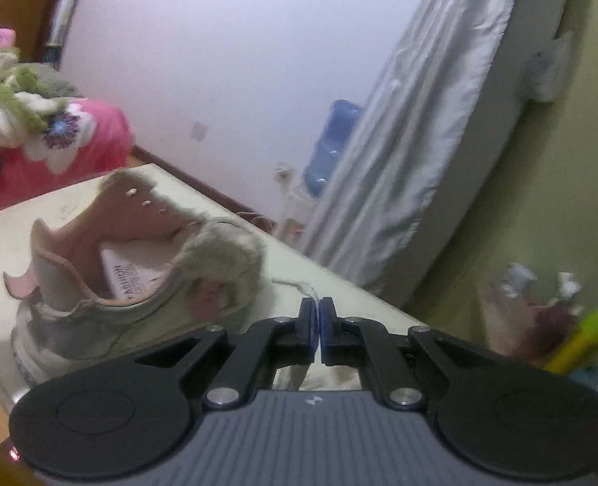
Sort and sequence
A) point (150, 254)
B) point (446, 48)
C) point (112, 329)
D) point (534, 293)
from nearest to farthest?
1. point (112, 329)
2. point (150, 254)
3. point (446, 48)
4. point (534, 293)

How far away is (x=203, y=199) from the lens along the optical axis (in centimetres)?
47.2

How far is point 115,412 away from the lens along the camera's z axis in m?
0.048

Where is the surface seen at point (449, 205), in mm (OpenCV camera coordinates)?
(559, -137, 1057)

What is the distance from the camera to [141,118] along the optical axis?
5.293ft

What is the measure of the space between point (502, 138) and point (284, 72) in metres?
0.963

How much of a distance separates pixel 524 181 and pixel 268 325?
952 millimetres

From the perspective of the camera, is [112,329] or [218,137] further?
[218,137]

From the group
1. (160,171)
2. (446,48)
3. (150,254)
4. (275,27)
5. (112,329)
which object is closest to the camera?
(112,329)

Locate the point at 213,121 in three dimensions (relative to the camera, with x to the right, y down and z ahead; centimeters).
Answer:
(-44.6, -61.8, 146.9)

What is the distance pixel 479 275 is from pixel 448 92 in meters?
0.593

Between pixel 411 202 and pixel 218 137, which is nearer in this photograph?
pixel 411 202

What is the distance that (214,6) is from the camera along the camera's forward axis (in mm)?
1217

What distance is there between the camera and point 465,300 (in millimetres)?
934

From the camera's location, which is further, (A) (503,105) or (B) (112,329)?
(A) (503,105)

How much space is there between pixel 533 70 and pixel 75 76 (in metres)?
2.816

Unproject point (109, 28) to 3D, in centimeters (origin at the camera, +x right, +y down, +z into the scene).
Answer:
(-132.7, -145.2, 144.7)

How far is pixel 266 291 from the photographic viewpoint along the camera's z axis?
35.5 centimetres

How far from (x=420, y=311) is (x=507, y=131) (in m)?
0.760

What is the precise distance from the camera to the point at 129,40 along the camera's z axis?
1440mm

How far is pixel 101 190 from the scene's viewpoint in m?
0.195

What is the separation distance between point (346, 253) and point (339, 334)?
2.963ft

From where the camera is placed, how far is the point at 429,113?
63.6 cm
